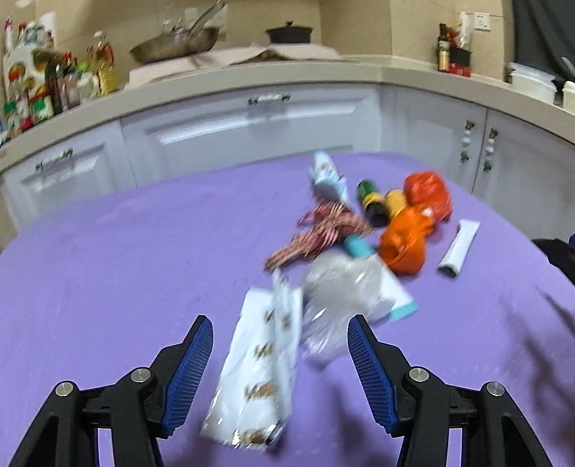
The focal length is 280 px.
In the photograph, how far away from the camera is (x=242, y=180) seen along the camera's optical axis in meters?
0.40

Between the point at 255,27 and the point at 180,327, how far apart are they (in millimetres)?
1328

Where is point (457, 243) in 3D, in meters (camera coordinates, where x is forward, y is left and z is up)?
(0.221, -0.157, -0.007)

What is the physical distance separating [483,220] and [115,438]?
37.7cm

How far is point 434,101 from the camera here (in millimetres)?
654

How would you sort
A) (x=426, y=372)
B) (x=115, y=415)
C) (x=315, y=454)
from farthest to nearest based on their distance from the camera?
1. (x=315, y=454)
2. (x=426, y=372)
3. (x=115, y=415)

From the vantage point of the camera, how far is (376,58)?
899 mm

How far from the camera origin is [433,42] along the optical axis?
85.6cm

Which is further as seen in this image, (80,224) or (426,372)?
(80,224)

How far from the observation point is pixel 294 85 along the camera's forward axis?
0.71m

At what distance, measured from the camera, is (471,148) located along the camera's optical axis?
593 millimetres

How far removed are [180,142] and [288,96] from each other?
1.052ft

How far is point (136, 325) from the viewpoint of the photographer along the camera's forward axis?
18.4 cm

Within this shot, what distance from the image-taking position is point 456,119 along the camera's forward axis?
60.9 centimetres

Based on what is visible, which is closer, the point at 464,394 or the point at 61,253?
the point at 464,394

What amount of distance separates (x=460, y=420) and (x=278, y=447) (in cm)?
9.7

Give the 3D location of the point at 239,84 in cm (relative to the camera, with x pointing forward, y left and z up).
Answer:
(63.8, 12.3, 38.8)

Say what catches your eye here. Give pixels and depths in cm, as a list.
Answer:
- red striped wrapper (321,232): 23.2 cm
- white printed wrapper (257,375): 14.3 cm
- white tube (460,250): 21.6 cm
- blue-white packet (327,178): 32.9 cm
- purple table (100,277): 23.4 cm
